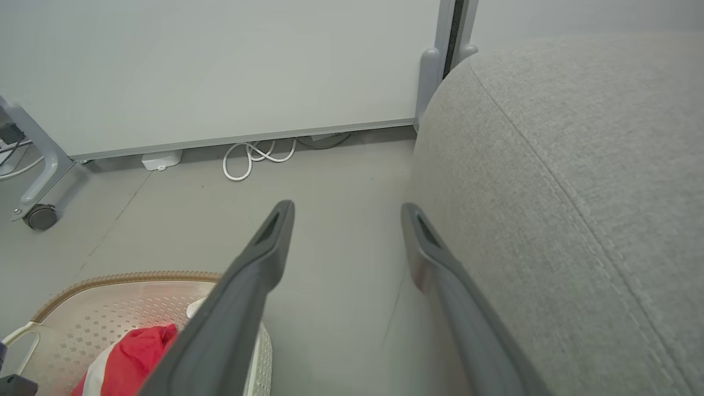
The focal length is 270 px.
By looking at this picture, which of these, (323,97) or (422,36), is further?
(323,97)

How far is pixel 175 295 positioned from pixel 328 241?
0.270 meters

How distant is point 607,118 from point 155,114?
0.784 m

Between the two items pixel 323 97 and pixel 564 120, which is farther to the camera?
pixel 323 97

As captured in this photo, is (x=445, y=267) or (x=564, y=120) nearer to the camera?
(x=445, y=267)

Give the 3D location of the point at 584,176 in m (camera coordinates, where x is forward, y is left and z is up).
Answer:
(0.146, -0.132, 0.011)

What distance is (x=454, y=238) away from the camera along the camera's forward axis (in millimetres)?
234

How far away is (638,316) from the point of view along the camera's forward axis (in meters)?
0.103

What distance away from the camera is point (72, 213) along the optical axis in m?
0.649

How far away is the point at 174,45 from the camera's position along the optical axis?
0.514 meters

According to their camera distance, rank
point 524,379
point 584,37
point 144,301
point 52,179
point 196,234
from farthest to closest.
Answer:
point 52,179, point 196,234, point 144,301, point 584,37, point 524,379

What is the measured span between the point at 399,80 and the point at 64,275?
2.717 ft

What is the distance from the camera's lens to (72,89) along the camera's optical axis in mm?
558

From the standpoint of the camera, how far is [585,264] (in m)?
0.126

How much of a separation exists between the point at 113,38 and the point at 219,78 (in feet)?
0.661

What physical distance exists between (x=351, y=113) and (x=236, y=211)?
357 mm

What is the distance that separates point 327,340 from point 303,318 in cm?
5.5

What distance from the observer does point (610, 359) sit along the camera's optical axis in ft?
0.343

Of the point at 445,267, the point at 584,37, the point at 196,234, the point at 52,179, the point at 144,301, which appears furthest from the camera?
the point at 52,179

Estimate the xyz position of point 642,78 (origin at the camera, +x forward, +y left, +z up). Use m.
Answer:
(0.179, -0.209, 0.084)

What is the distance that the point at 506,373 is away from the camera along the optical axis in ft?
0.165

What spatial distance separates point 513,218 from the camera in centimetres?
16.8

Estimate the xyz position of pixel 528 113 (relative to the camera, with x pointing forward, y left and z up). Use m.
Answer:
(0.195, -0.132, 0.061)
